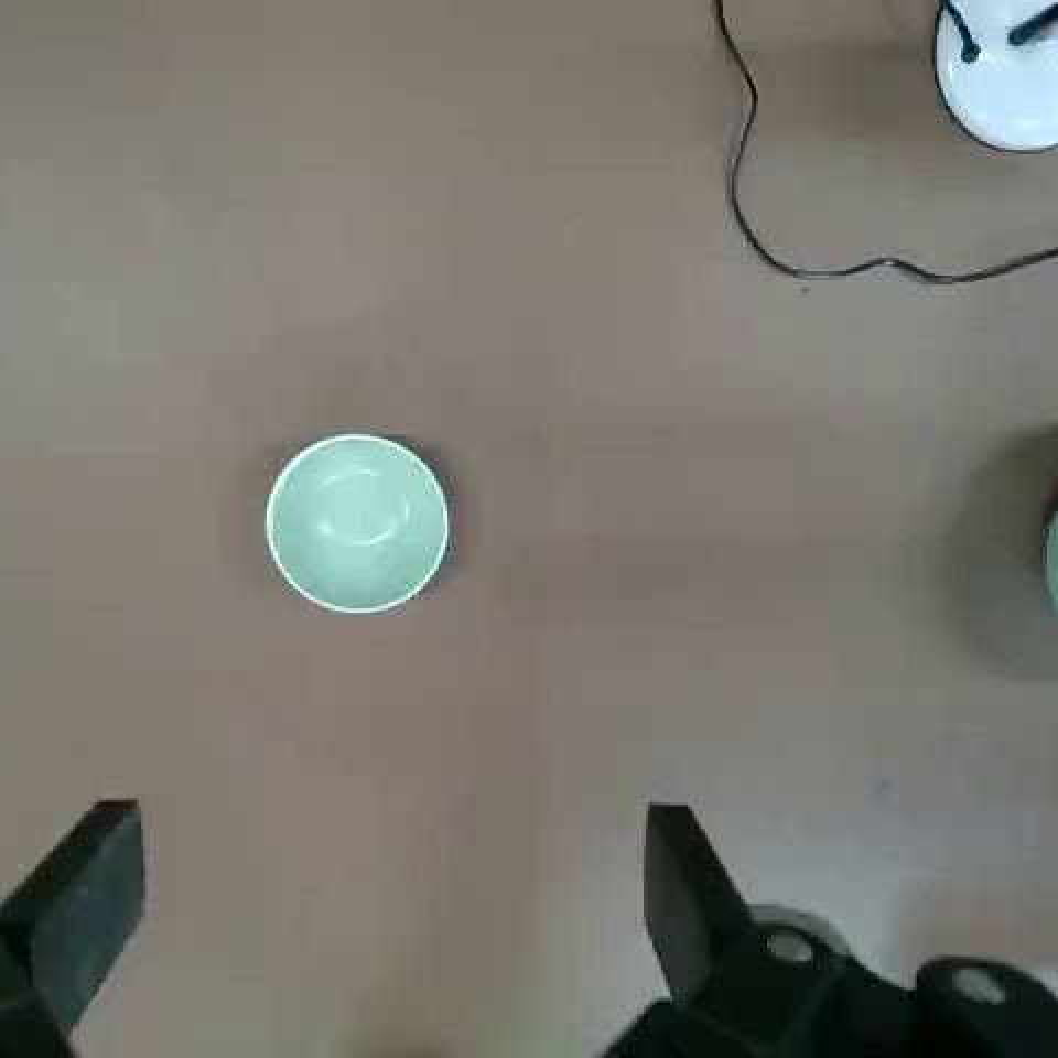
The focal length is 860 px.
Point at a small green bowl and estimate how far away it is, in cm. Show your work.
Pixel: (355, 512)
Edges: (267, 524), (448, 524)
Span in the image = 448 - 267 = 181 px
Actual span ~ 12.2 cm
Depth = focal length * actual span / span in the image = 860 * 12.2 / 181 = 58.0 cm
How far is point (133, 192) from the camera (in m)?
0.57
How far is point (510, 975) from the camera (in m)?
0.70
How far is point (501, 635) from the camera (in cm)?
64.2
